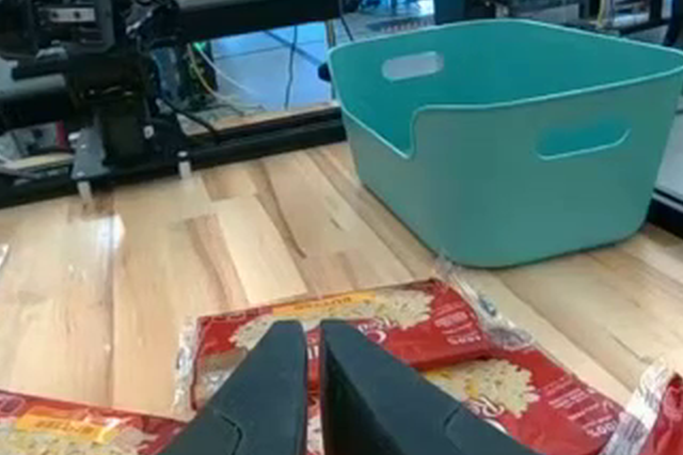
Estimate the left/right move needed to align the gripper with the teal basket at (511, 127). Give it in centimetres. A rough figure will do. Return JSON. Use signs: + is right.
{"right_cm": 14}
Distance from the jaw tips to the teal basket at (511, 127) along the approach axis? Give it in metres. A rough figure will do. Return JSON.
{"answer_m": 0.31}
